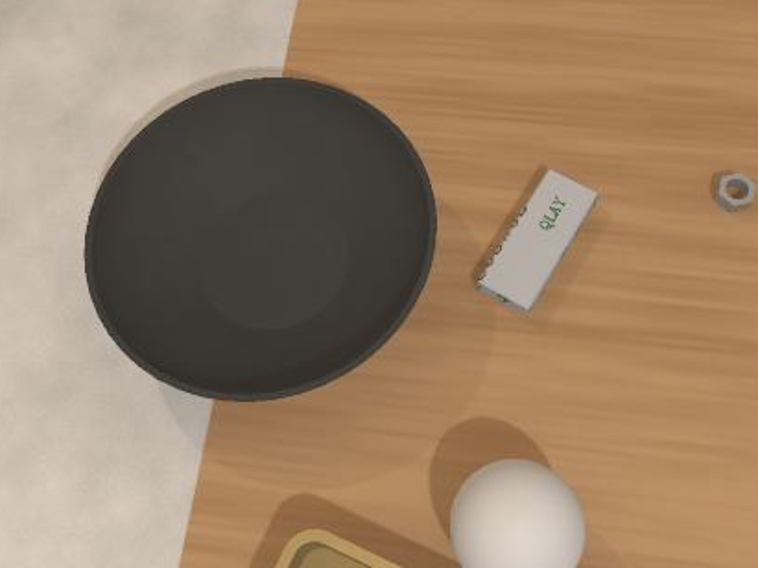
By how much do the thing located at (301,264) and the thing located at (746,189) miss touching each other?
0.111 m
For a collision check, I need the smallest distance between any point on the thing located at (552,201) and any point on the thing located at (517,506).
0.058 m
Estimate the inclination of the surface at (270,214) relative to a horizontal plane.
0°
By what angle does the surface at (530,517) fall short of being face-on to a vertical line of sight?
8°
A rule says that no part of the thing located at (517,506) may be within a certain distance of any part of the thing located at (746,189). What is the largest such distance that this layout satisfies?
0.127 m
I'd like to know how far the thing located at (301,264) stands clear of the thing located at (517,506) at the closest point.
0.050 m
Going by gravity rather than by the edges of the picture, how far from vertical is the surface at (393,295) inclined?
45°
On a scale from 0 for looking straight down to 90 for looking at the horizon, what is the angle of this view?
22°
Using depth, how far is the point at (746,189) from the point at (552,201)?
0.075 m
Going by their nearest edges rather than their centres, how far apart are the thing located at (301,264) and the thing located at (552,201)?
0.025 m
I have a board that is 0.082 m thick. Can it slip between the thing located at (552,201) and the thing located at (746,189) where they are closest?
no
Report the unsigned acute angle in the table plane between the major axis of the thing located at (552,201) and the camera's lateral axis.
57°
